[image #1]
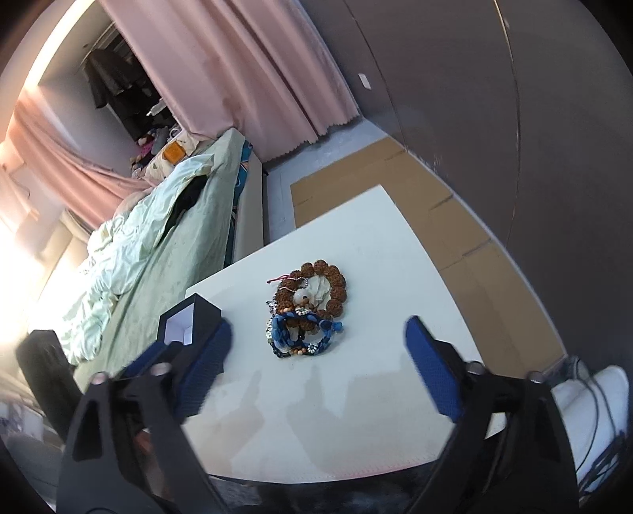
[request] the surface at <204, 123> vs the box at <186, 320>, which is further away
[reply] Probably the surface at <204, 123>.
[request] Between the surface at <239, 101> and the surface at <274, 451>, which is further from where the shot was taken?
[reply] That's the surface at <239, 101>.
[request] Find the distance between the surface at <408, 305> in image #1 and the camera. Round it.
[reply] About 10 inches.
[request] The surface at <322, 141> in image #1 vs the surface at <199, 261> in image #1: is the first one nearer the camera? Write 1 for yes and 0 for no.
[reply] 0
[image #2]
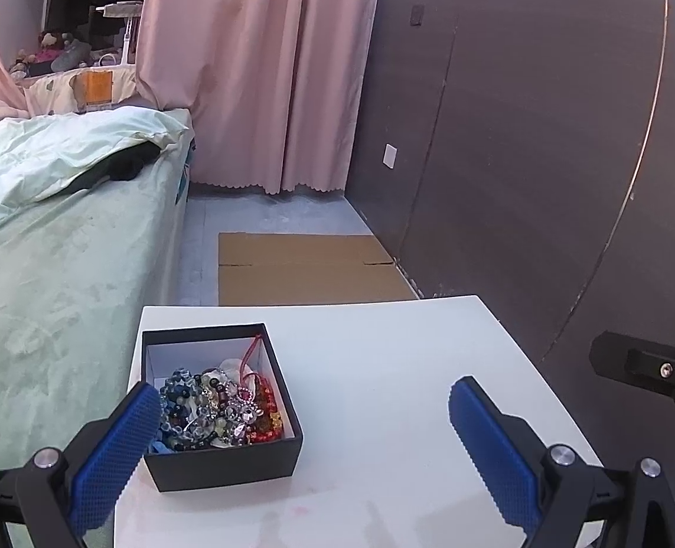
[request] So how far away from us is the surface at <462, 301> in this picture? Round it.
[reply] It's 20 inches away.
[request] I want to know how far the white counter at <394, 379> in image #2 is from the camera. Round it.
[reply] Around 14 inches.
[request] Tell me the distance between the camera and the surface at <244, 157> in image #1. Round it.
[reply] It's 52 inches away.
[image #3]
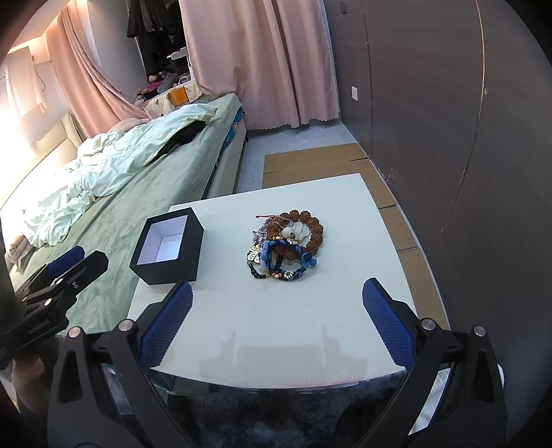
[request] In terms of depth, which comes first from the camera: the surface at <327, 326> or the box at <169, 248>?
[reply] Pretty sure it's the surface at <327, 326>.
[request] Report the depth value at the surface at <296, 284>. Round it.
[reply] Close to 11 inches.
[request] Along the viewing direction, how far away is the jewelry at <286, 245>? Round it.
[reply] I'd say 11 inches.
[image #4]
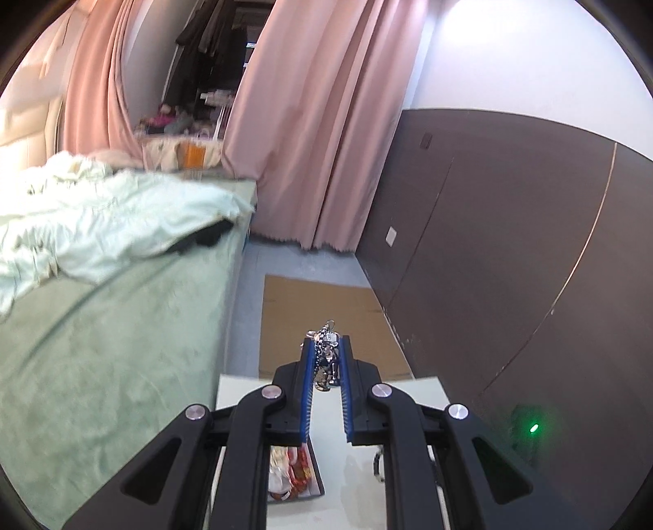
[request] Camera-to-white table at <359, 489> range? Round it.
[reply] It's roughly 11 inches from the lens.
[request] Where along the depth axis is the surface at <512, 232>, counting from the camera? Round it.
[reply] I'd say 26 inches.
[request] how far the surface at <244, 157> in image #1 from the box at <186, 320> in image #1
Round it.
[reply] Looks like 47 inches.
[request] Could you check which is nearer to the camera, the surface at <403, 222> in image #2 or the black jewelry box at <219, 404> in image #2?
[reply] the black jewelry box at <219, 404> in image #2
